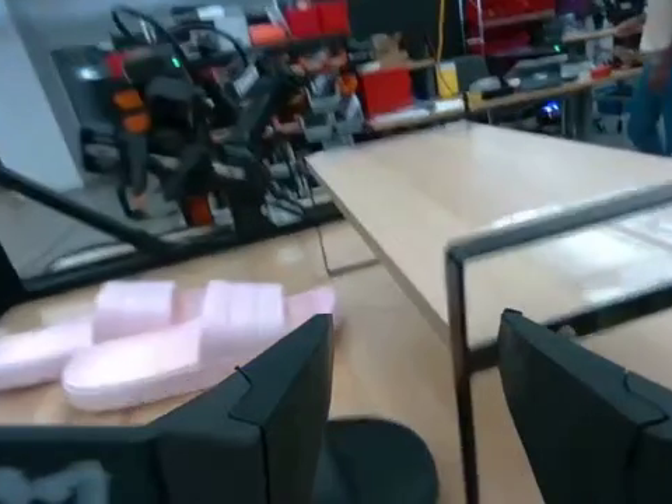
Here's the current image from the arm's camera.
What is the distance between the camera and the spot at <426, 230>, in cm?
25.3
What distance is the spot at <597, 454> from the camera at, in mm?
63
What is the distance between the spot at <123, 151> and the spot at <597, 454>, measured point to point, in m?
0.535
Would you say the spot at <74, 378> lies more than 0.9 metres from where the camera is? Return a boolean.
false
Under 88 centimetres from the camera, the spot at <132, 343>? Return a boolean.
true
